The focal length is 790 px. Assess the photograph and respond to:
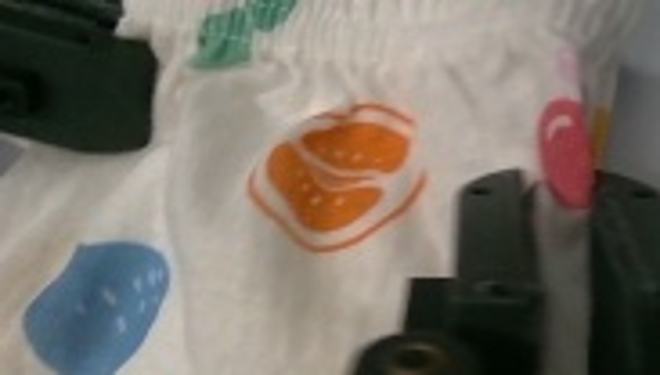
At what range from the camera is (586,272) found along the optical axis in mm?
85

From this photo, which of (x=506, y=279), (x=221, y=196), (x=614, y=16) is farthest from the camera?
(x=221, y=196)

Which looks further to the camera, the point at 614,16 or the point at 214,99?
the point at 214,99

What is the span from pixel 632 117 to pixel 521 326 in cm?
6.0

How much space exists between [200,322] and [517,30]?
0.202 ft

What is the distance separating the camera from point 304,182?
12.6cm

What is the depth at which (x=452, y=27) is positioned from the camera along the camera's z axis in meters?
0.12

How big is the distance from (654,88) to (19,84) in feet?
0.35

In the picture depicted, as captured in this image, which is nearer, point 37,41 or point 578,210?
point 578,210

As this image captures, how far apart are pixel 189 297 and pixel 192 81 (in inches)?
1.68

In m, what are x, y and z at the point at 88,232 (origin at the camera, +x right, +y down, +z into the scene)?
(-0.042, 0.008, 0.152)

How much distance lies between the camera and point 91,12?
0.15m

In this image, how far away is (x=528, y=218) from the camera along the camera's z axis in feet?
0.28

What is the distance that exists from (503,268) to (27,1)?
4.52 inches

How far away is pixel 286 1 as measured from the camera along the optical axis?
0.452ft

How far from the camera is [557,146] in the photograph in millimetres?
94

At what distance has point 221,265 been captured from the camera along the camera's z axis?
4.79 inches

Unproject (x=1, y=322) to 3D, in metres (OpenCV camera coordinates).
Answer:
(-0.056, 0.023, 0.149)

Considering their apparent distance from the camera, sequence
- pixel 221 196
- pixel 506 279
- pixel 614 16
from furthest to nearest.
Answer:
pixel 221 196, pixel 614 16, pixel 506 279

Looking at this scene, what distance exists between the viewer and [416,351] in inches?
2.63

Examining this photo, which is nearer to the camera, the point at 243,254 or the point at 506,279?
the point at 506,279

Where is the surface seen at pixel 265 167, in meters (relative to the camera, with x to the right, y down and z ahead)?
(-0.010, -0.003, 0.131)

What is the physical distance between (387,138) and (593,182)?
4.0cm
